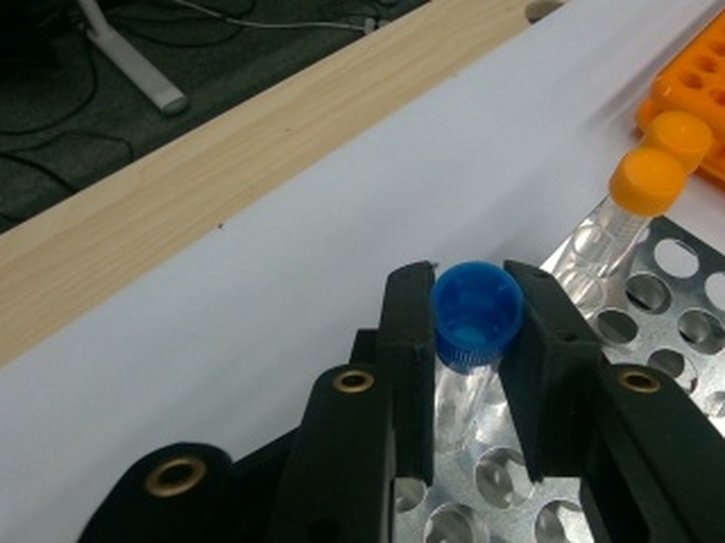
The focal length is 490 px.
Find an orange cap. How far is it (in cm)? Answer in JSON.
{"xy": [646, 186], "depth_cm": 15.2}
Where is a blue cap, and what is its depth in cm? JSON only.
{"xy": [476, 292], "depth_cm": 9.7}
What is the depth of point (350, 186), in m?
0.303
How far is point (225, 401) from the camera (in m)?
0.235
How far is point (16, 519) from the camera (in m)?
0.206
